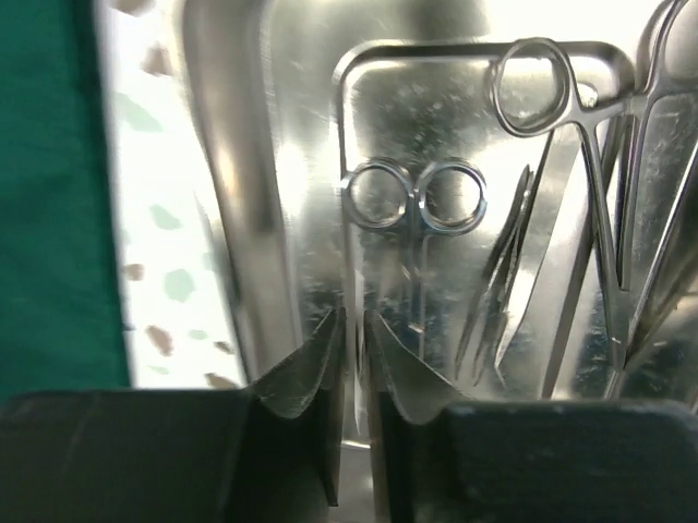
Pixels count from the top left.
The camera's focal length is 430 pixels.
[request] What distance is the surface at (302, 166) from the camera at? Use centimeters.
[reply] Roughly 16.1 cm.
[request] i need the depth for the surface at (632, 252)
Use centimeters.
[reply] Somewhere near 15.7 cm.
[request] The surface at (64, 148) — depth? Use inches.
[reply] Somewhere near 6.7 in.
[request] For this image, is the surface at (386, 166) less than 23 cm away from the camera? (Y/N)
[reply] Y
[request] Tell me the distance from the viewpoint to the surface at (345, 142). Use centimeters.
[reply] 15.4 cm.
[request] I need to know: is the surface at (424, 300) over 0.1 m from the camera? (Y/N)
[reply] Y
